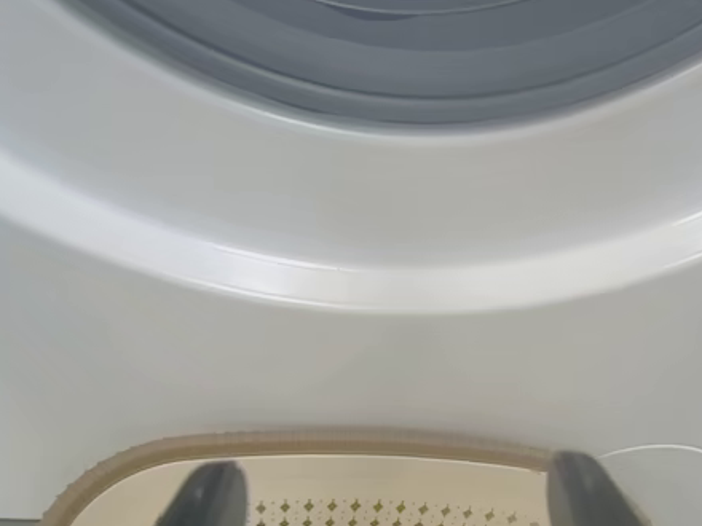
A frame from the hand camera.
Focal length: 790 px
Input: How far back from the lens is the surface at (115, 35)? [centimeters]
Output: 25.1 cm, roughly.
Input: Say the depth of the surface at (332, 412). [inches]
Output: The camera is 14.5 in from the surface at (332, 412).
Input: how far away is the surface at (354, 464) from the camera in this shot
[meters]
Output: It's roughly 0.380 m from the lens.
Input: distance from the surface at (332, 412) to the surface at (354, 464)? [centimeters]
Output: 3.2 cm
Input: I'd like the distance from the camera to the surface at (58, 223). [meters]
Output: It's 0.287 m away.
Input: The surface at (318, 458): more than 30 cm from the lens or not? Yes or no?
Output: Yes
